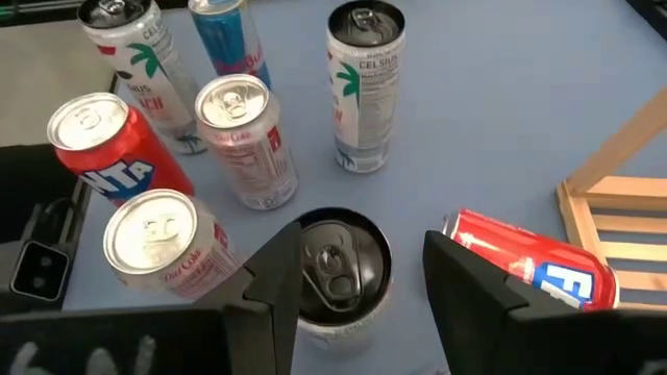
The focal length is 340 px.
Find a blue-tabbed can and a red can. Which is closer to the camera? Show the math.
Blue-tabbed can: pixel (221, 16), depth ≈ 28.7 cm
Red can: pixel (109, 147), depth ≈ 24.0 cm
Compare the depths: 24.0 < 28.7
Closer to the camera: red can
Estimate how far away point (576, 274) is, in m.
0.24
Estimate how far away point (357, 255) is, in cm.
15.5
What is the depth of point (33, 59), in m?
0.48
